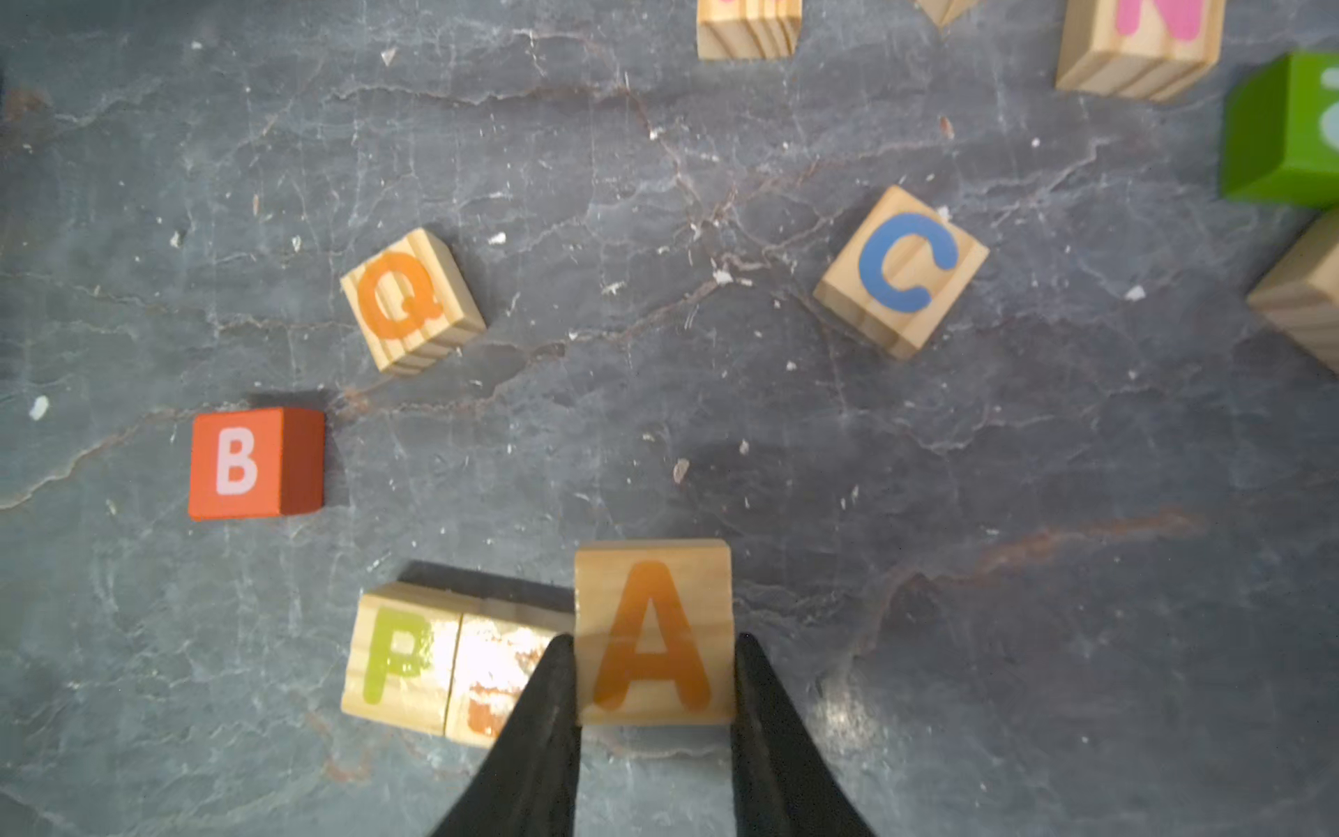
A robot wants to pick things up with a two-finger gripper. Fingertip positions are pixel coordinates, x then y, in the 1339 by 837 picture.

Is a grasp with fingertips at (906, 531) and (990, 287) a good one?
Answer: No

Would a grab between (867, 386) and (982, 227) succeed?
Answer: Yes

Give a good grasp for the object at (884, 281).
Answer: [[812, 225], [971, 339]]

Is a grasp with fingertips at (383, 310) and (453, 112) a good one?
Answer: No

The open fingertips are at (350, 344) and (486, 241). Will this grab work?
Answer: Yes

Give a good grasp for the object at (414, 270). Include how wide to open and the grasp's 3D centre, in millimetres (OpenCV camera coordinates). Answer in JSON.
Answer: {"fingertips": [[355, 354], [496, 264]], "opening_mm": 53, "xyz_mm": [-73, -28, 148]}

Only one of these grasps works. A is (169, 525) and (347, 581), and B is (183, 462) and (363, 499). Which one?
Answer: B

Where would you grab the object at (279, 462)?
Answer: [[264, 578], [282, 357]]

